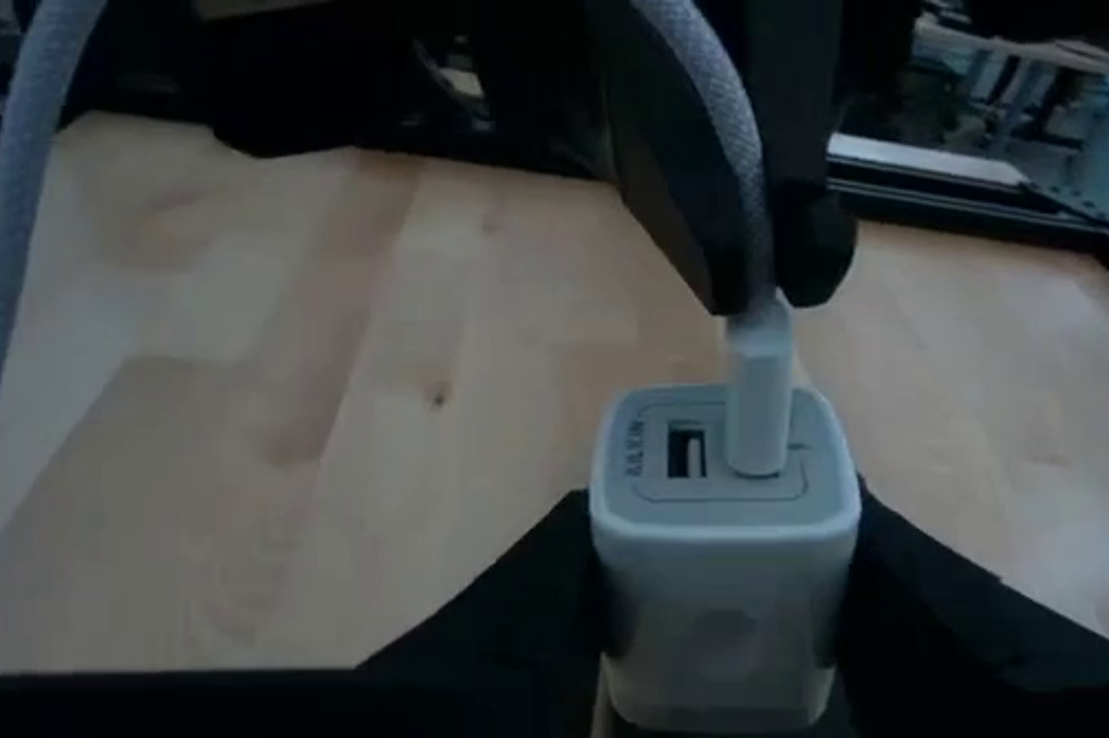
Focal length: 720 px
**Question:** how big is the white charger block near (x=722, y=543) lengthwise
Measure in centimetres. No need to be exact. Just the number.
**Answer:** 5

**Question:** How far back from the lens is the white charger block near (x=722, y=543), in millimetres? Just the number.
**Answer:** 82

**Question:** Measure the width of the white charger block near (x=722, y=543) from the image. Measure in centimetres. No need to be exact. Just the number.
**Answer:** 3

